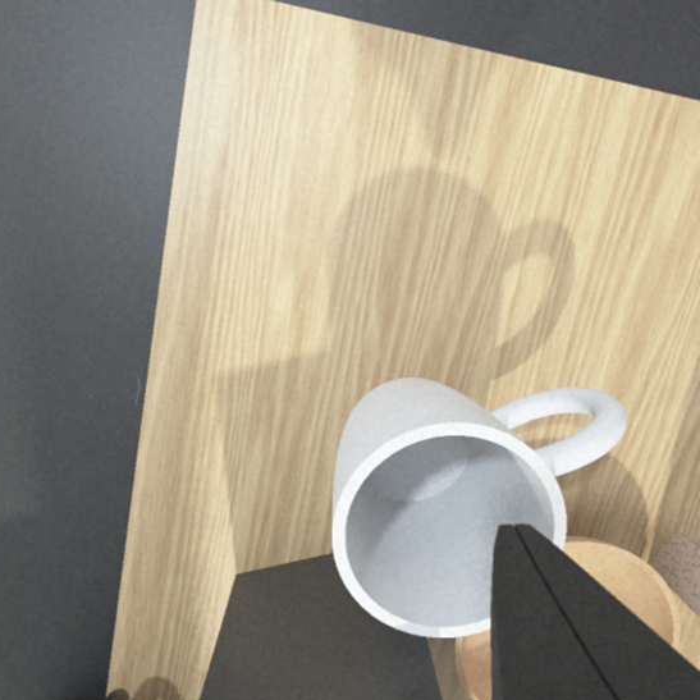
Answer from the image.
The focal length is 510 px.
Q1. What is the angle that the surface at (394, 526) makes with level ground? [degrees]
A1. Approximately 84 degrees

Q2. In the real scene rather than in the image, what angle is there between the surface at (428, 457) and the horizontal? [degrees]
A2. Approximately 0 degrees

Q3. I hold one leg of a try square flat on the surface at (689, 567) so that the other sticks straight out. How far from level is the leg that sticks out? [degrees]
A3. Approximately 0 degrees

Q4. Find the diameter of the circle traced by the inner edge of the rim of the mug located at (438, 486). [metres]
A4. Approximately 0.065 m

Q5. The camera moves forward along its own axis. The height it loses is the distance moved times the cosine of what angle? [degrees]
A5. Approximately 11 degrees

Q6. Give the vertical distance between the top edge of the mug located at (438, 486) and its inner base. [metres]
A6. Approximately 0.076 m

